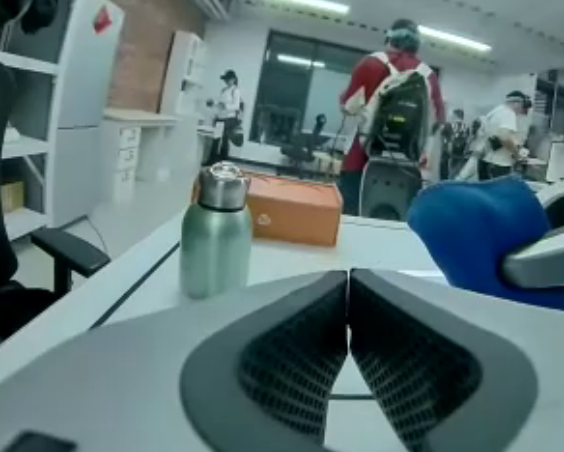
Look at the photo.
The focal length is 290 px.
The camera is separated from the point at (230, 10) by 3.86 meters.
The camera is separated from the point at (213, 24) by 3.98 meters.
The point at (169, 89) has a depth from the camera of 3.86 meters.
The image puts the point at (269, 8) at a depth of 3.72 meters.
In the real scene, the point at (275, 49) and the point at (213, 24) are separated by 1.17 meters, point to point.
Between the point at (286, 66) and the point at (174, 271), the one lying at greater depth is the point at (286, 66).
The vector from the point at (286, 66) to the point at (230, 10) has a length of 1.39 meters.
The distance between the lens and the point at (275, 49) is 3.90 meters.
